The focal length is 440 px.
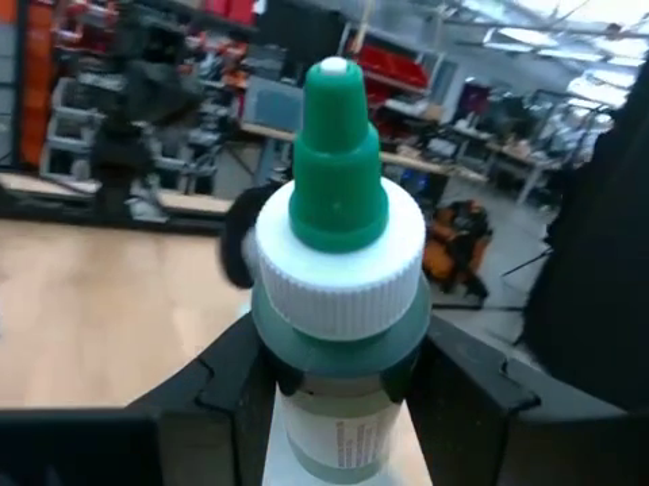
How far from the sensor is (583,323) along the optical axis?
2.368 meters

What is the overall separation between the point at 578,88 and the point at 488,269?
3213mm

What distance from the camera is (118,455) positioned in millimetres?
35

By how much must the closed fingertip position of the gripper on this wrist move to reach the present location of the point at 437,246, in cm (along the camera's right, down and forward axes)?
(75.2, 0.5, 291.0)

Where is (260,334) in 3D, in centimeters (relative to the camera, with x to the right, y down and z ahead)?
(-1.2, 1.7, 8.2)

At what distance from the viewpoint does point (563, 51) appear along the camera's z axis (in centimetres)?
550.2

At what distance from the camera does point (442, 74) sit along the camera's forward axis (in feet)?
17.872

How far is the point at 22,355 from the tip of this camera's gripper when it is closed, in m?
0.405

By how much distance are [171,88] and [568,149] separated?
614.6cm

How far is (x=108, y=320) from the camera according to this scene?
1.533ft

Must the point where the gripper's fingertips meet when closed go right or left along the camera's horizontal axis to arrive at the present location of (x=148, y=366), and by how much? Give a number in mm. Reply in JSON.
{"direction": "left", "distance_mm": 180}

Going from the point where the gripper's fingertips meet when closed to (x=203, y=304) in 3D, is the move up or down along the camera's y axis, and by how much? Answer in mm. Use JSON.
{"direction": "down", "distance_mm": 60}

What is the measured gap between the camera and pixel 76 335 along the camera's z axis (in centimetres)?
43.0

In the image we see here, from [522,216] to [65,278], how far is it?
18.535 feet

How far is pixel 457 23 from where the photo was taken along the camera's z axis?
547.7 cm

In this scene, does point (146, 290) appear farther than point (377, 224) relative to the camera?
Yes

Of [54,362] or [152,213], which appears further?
[152,213]

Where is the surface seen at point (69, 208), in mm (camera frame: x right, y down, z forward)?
(-381, -51, 625)

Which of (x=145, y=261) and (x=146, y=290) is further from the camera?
(x=145, y=261)

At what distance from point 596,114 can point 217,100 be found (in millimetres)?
5054

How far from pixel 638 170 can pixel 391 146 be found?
137.4cm

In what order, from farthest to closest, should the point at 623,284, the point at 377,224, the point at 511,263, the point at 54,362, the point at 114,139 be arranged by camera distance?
the point at 511,263 > the point at 623,284 > the point at 114,139 > the point at 54,362 > the point at 377,224

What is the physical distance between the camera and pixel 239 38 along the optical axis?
2095 mm

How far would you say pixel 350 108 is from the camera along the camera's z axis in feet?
0.207

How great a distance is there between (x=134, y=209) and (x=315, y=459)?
655 mm

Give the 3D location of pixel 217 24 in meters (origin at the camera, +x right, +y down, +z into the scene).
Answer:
(-0.512, -1.034, 2.036)

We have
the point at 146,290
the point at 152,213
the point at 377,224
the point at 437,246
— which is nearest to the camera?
the point at 377,224
